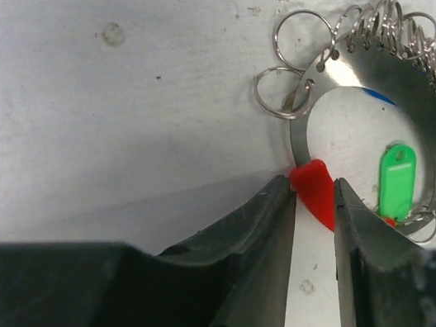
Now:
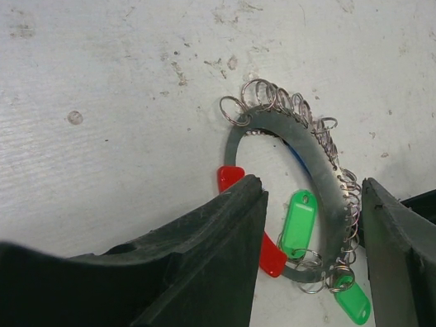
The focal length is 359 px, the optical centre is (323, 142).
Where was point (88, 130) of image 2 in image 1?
[132, 57]
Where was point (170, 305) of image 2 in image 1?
on the gripper
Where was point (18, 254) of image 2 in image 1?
on the gripper
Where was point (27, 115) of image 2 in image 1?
[34, 20]
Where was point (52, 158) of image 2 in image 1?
[73, 97]
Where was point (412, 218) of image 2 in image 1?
on the gripper
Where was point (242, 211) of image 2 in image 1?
on the gripper
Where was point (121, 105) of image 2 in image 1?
[187, 21]
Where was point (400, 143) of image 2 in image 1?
out of view
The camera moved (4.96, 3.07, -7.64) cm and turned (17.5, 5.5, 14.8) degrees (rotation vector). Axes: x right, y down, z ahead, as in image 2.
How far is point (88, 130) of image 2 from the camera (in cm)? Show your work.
Match in image 1: (132, 57)
Lens distortion: small
Corrected for the turn = (132, 57) rotated by (-17.5, -5.5, -14.8) degrees = (84, 224)
Disparity in y = 224 − 130 = 94 px
Pixels from centre = 224 − 142 = 82 px
Depth = (focal length × move down − pixels from centre × move ahead) ÷ disparity = (359 × 3.07 − 82 × (-7.64)) ÷ 94 = (1102.13 − (-626.48)) ÷ 94 = 1728.61 ÷ 94 = 18.4 cm
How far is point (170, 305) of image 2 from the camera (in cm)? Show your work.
Match in image 1: it moves with the camera, so can't triangulate
Estimated depth ≈ 6.2 cm
